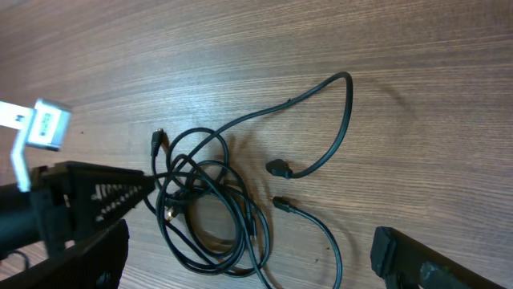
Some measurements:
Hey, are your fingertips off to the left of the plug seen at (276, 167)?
yes
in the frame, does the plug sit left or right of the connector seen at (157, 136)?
right
